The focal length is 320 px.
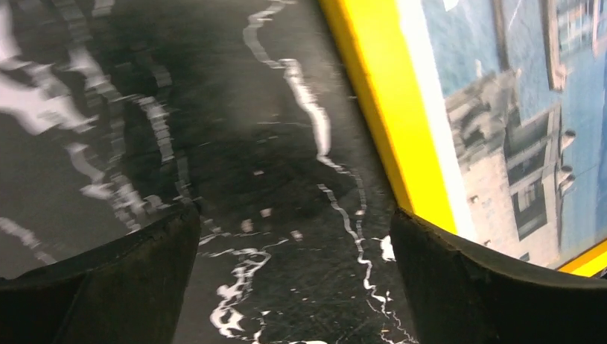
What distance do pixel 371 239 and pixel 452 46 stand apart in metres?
0.111

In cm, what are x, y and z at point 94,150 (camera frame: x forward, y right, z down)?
(12.6, -8.3, -0.9)

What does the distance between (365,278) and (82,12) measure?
19.4 cm

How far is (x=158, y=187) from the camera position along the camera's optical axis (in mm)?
140

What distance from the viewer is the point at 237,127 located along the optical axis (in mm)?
140

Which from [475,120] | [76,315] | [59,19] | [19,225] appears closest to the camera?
[76,315]

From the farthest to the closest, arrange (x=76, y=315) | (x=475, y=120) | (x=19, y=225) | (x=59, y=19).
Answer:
(x=475, y=120), (x=19, y=225), (x=59, y=19), (x=76, y=315)

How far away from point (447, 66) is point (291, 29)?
0.238ft

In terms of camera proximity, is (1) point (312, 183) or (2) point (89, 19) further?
(1) point (312, 183)

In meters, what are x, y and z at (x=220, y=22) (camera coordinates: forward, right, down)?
(0.121, -0.031, -0.056)

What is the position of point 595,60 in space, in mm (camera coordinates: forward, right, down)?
(170, 153, -58)

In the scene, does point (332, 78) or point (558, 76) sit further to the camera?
point (558, 76)

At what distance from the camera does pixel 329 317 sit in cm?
21.1

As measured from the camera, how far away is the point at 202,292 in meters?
0.171

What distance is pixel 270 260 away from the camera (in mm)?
176

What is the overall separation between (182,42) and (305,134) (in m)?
0.064

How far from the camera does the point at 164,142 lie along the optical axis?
0.133 m

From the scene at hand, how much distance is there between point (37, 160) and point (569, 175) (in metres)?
0.284

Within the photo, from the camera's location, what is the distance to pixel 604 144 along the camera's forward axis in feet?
0.660

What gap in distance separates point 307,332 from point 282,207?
10.1cm

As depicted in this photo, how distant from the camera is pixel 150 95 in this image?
12.4cm

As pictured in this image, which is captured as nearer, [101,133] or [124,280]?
[124,280]

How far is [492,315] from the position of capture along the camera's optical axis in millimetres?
72
